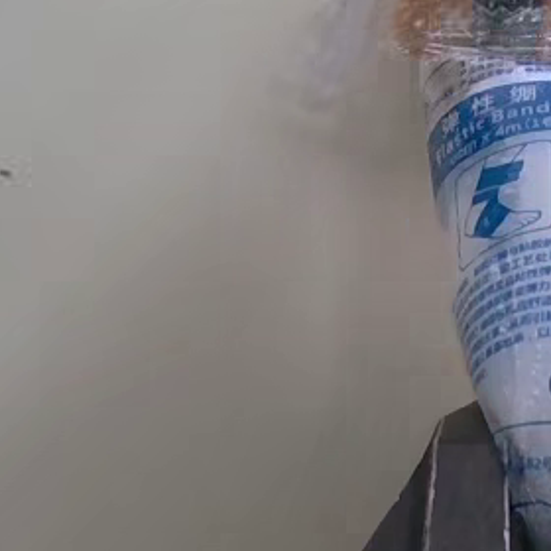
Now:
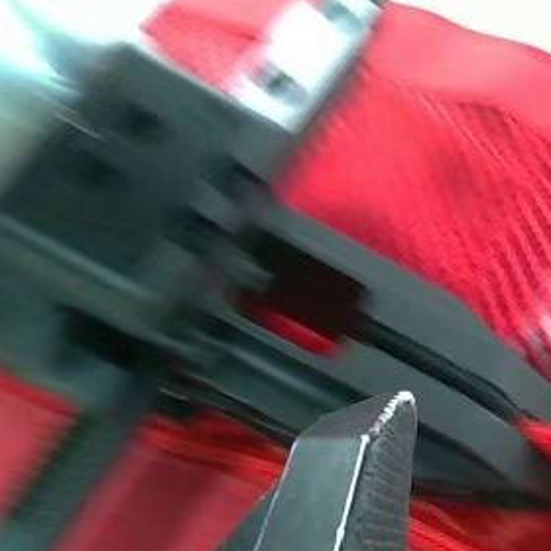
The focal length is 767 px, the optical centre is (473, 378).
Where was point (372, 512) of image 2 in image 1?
on the gripper
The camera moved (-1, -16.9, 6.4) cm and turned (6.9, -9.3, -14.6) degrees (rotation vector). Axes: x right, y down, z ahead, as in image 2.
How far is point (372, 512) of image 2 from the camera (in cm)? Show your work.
In image 1: it moves with the camera, so can't triangulate
Depth ≈ 7.4 cm
